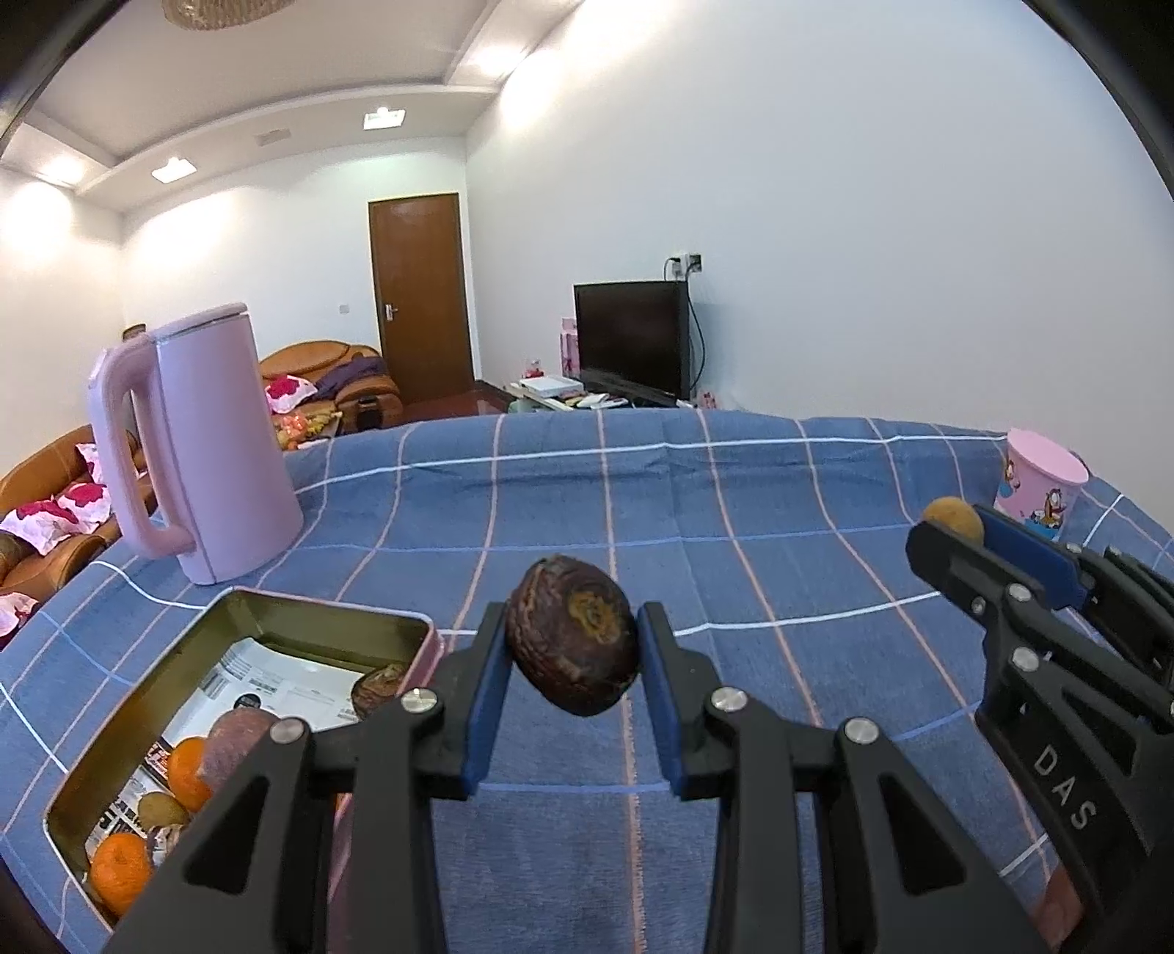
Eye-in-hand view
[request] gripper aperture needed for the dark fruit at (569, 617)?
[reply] 3.7 centimeters.
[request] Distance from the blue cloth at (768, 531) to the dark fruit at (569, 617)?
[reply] 25.7 centimeters.
